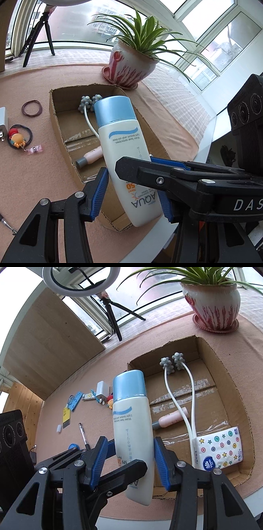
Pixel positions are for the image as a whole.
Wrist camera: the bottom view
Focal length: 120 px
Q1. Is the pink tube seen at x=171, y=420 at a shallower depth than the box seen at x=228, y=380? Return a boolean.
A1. false

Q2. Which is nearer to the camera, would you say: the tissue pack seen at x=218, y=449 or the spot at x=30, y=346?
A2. the tissue pack seen at x=218, y=449

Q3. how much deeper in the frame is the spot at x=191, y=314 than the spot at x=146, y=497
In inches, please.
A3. 9.6 inches

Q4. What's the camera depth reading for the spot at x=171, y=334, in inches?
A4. 13.2 inches

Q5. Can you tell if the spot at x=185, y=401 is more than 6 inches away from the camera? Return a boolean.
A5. true

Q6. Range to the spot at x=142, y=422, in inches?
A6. 4.2 inches

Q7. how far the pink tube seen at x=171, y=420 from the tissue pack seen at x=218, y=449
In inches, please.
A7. 3.8 inches

